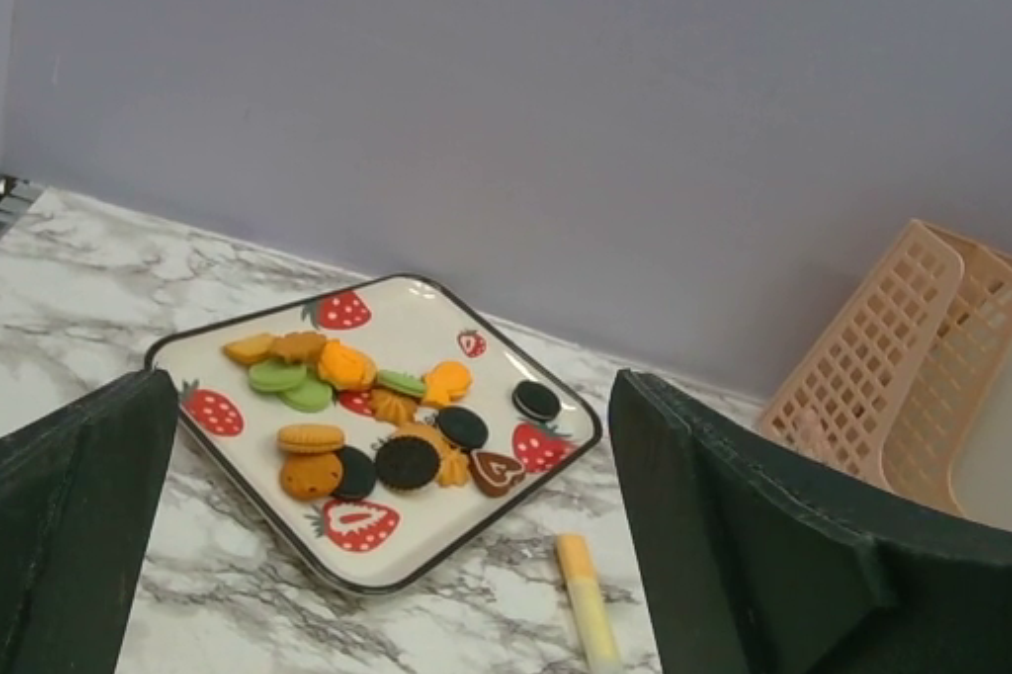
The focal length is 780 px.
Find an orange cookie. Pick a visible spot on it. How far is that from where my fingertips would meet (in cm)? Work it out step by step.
Where the fingertips would meet: at (390, 390), depth ≈ 14.9 cm
Orange cookie: at (311, 475), depth ≈ 53.4 cm
Ahead = object depth − fingertip depth = 53.4 − 14.9 = 38.5 cm
Right of the fingertips ≈ -7.2 cm
Down from the fingertips ≈ 10.7 cm
Straight-line distance = √(ahead² + right² + down²) = √(38.5² + (-7.2)² + 10.7²) = 40.6 cm
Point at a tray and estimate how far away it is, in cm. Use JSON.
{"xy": [404, 321], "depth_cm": 76.6}
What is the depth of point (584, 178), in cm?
76.6
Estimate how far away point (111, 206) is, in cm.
75.0
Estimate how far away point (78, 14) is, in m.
0.673
